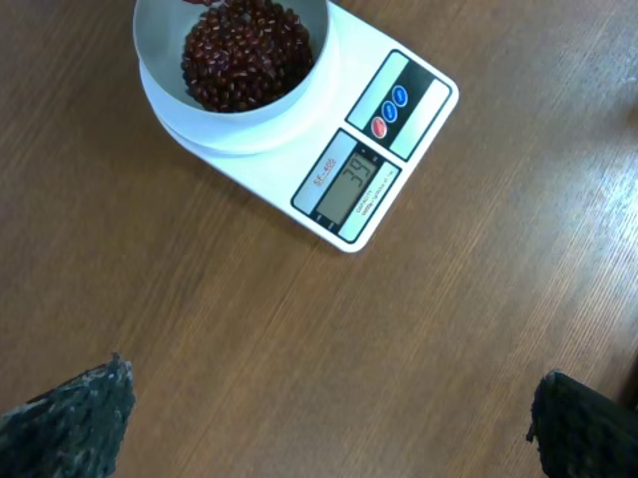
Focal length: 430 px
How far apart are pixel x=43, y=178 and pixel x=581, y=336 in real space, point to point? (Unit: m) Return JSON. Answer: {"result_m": 0.433}
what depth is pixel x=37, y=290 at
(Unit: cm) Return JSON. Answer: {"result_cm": 34.0}
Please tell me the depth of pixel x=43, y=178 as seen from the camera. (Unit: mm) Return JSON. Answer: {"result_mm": 351}
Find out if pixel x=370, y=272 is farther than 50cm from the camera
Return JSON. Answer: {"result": false}
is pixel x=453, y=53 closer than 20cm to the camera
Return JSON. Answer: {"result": false}
